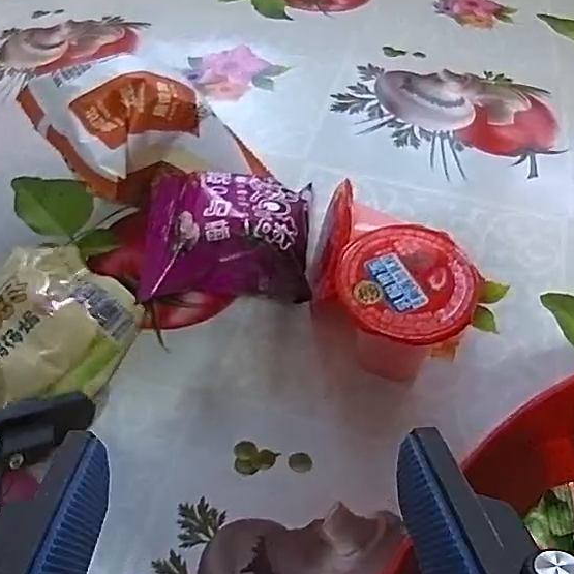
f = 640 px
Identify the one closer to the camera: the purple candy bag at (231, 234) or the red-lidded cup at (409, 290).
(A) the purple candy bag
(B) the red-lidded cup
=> B
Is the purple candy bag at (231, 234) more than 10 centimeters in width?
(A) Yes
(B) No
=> B
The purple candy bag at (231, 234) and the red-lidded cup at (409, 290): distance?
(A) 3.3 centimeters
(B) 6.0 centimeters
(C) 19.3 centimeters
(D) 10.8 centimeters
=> B
